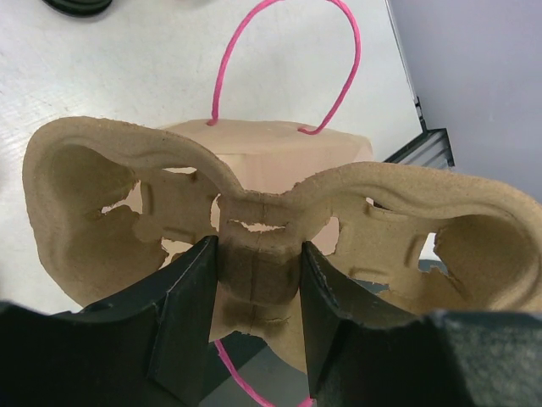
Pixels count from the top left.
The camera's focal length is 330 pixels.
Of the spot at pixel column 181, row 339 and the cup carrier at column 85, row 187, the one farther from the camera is the cup carrier at column 85, row 187.
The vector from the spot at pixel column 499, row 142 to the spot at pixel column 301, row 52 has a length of 17.0 inches.
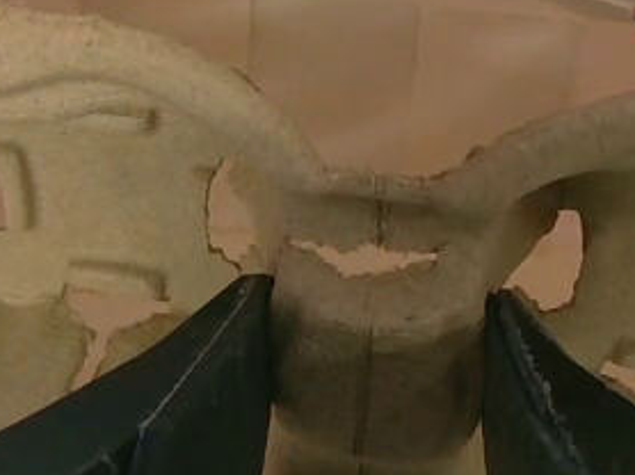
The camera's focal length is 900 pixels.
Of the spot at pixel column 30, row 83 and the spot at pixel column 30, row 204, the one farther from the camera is the spot at pixel column 30, row 204.
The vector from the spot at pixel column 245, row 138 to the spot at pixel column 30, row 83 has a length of 1.1 inches.
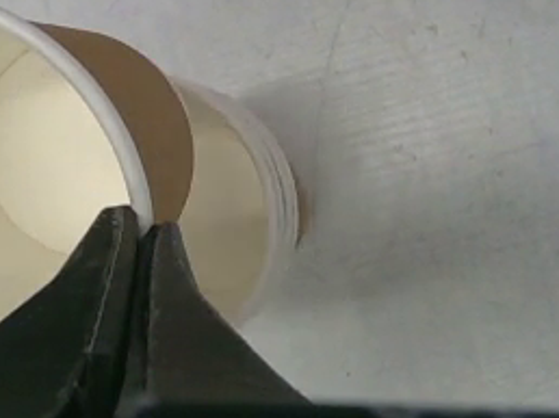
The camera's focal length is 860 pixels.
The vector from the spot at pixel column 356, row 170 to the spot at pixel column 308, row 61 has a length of 2.0 inches.
